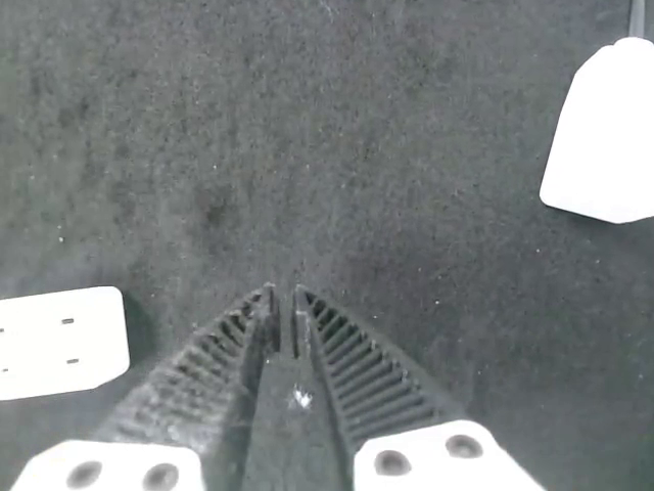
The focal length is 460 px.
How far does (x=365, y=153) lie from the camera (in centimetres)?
15.6

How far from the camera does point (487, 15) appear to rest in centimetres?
15.7

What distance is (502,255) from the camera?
0.150 meters

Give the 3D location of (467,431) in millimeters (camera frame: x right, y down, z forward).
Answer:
(25, 33, 79)

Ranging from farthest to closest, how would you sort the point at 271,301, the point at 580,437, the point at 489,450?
the point at 580,437 → the point at 271,301 → the point at 489,450

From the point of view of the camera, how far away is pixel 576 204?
0.148 meters

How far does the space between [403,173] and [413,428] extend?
0.298 feet

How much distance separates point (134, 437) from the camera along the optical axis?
80 millimetres

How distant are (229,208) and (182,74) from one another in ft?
0.164

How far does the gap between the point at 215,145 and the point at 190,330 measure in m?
0.063

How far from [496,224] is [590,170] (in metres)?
0.032

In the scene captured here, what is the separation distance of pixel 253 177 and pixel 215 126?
0.022 meters

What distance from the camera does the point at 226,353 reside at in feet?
0.325

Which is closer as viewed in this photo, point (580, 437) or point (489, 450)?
point (489, 450)

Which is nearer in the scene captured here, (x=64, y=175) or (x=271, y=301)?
(x=271, y=301)

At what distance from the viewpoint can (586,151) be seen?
145mm

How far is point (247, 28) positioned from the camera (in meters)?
0.162

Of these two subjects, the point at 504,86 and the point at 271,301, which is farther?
the point at 504,86

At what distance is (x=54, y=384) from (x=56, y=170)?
71mm

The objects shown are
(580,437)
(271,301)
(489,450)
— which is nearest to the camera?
(489,450)

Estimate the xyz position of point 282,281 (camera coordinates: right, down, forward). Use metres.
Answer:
(-0.013, 0.014, 0.153)

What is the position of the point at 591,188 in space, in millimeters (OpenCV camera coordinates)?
(84, -15, 144)

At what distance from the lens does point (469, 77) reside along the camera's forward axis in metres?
0.156
